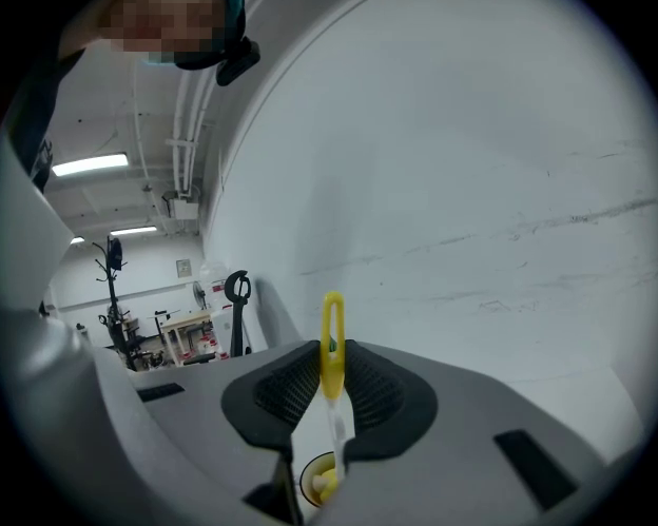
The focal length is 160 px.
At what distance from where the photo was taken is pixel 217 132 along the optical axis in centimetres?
172.7

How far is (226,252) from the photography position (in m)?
1.739

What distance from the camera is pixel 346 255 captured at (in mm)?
455

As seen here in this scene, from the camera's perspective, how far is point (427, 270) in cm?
30.2

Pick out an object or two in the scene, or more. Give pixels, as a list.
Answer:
- brush (332, 333)

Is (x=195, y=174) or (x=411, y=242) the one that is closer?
(x=411, y=242)

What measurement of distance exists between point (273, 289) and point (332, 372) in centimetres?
83.0

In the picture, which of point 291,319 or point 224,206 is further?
point 224,206

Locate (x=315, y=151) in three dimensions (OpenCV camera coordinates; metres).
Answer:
(-0.047, -0.389, 0.485)

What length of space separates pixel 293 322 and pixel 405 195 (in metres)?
0.710

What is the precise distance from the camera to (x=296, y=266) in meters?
0.651

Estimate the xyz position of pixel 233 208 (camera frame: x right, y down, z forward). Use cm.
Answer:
(-88.3, -50.4, 130.3)

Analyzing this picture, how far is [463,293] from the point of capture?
0.253 meters

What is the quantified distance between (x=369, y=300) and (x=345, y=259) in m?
0.135

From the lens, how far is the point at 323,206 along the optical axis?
49.6cm

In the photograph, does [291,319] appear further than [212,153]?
No

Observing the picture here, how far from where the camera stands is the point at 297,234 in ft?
2.021

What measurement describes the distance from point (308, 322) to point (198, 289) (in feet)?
16.945
